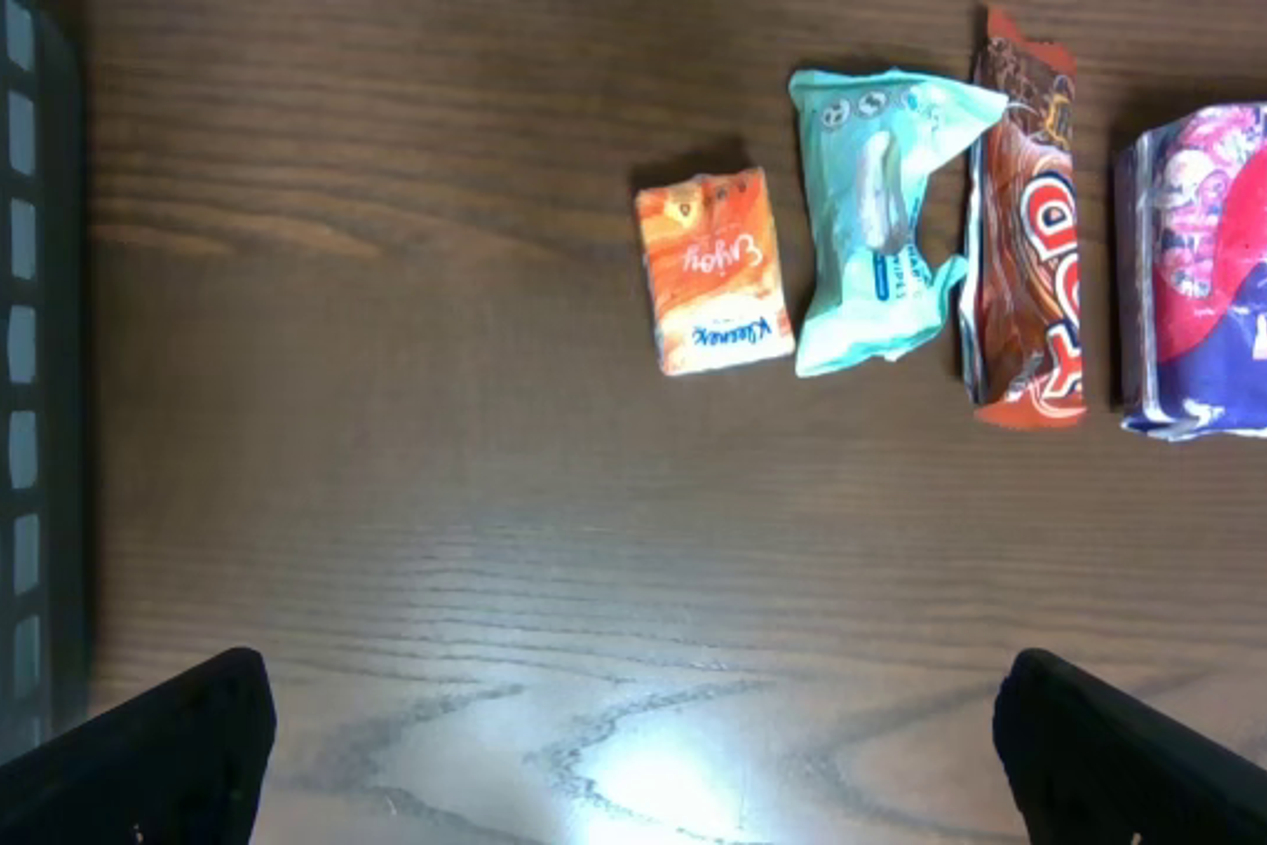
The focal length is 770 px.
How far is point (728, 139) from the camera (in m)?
0.324
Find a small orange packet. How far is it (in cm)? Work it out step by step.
Position in the image: (702, 214)
Opposite edges: (696, 179), (729, 364)
Span in pixels = sqrt((729 - 696)**2 + (364 - 179)**2) = 188 px
Real span ~ 7.4 cm
Depth = focal length * real span / span in pixels = 770 * 7.4 / 188 = 30.3 cm
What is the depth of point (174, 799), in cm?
8.1
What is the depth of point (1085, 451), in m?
0.335
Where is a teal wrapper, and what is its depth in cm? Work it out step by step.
Position in the image: (895, 120)
Opposite edges: (898, 72), (903, 353)
Span in pixels = sqrt((903 - 898)**2 + (353 - 72)**2) = 281 px
Real span ~ 10.7 cm
Depth = focal length * real span / span in pixels = 770 * 10.7 / 281 = 29.3 cm
